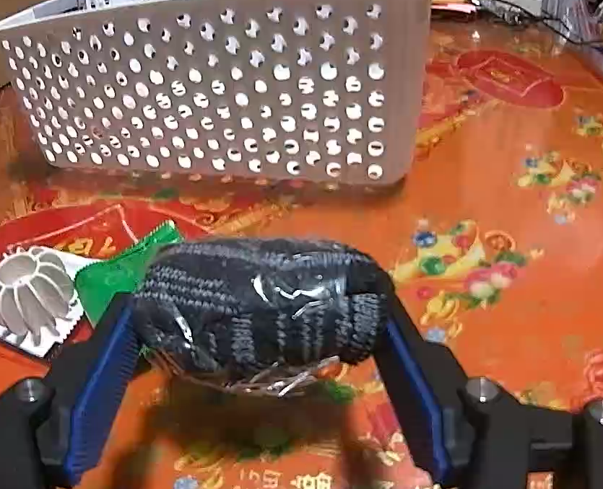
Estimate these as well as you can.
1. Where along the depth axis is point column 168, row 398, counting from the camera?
~16.8 cm
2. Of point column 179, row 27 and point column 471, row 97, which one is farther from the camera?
point column 471, row 97
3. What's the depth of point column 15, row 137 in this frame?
~36.6 cm
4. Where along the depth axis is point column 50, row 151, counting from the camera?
~28.1 cm
